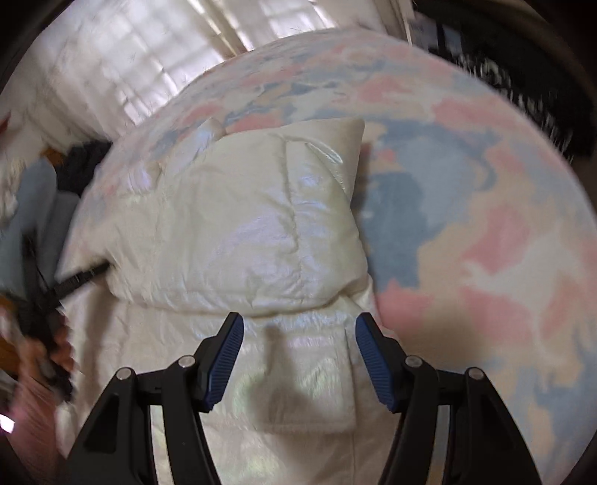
Query: The spot at pixel 297,381 or the spot at pixel 423,221, farther from camera?
Result: The farther one is the spot at pixel 423,221.
Query: Judge whether the spot at pixel 321,293 lies more than 30 centimetres away from the camera.
Result: No
Query: Which object, the spot at pixel 179,102 or the spot at pixel 473,202, has more distance to the camera?
Result: That's the spot at pixel 179,102.
Query: Work out how far the spot at pixel 358,402 is from the camera's viewpoint.
Result: The depth is 11.0 centimetres.
Query: Give me the depth of the spot at pixel 263,450.
Result: The camera is 10.1 centimetres from the spot at pixel 263,450.
